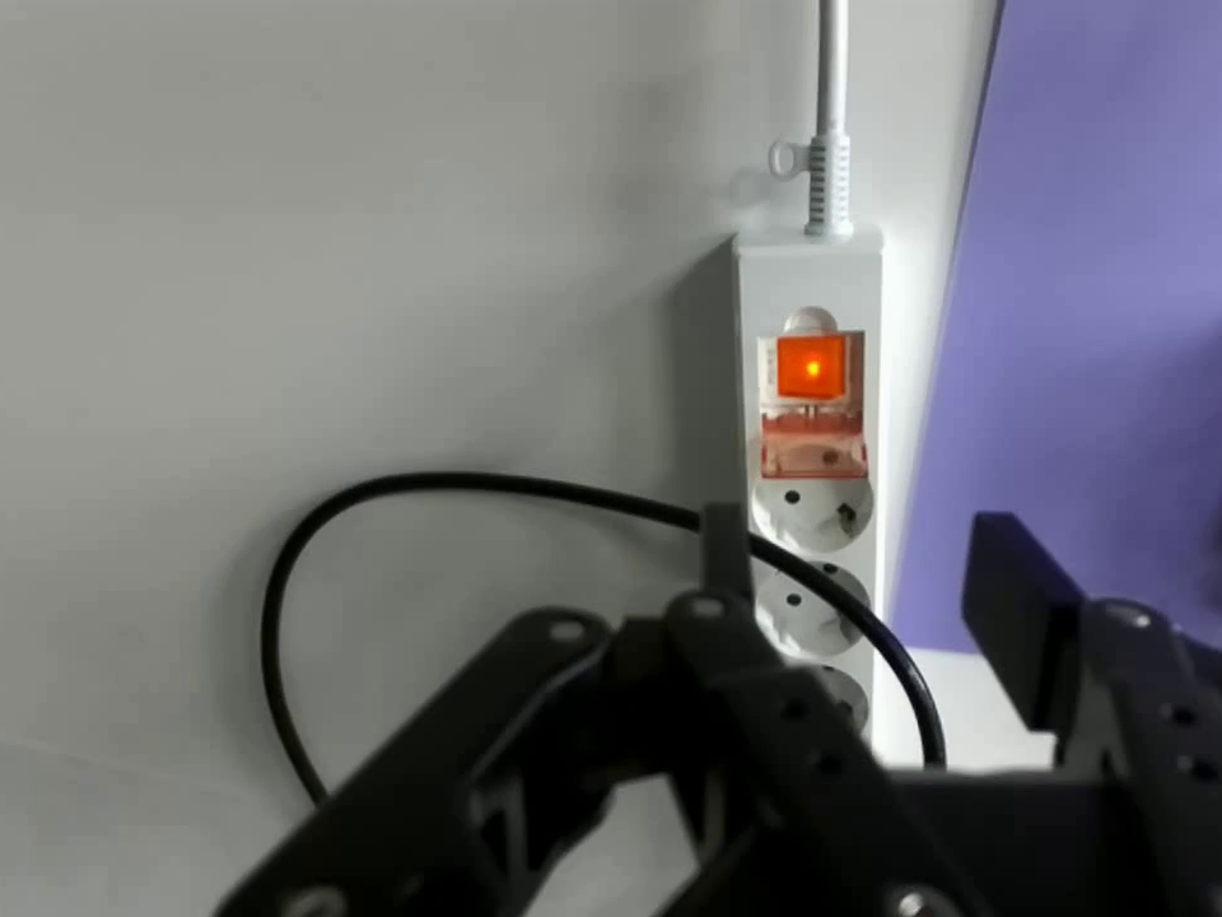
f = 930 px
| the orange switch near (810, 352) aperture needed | 2.1 cm |
